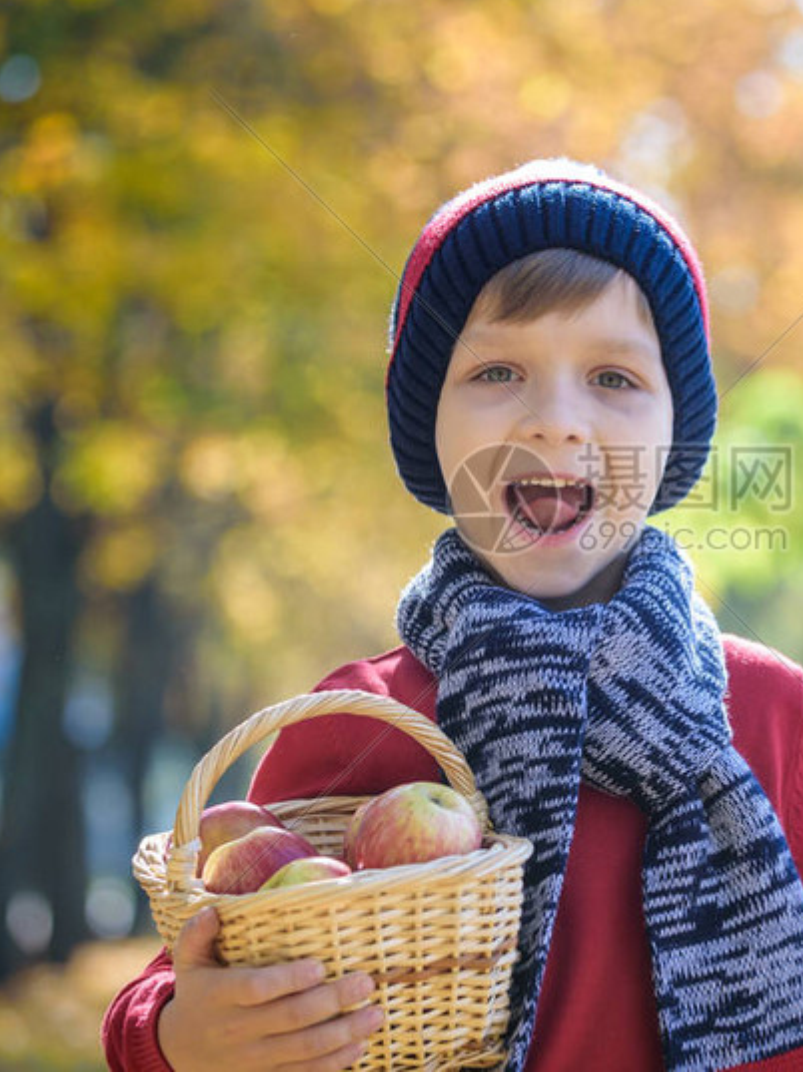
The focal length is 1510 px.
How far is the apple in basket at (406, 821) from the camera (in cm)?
183.3
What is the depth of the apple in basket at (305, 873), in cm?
180.1
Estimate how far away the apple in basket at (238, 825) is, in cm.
204.5
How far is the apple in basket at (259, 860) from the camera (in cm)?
188.2
